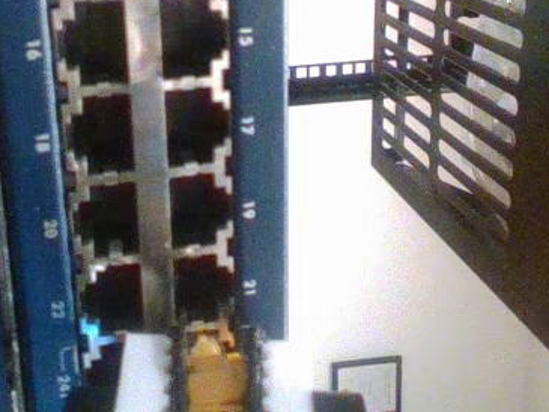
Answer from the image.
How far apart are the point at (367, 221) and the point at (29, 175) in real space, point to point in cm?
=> 319.8
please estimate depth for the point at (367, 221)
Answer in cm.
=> 331.2
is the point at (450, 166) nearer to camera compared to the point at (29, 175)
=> no
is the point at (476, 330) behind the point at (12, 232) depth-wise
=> yes
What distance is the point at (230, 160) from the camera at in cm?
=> 14.4
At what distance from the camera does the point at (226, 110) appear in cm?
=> 14.0
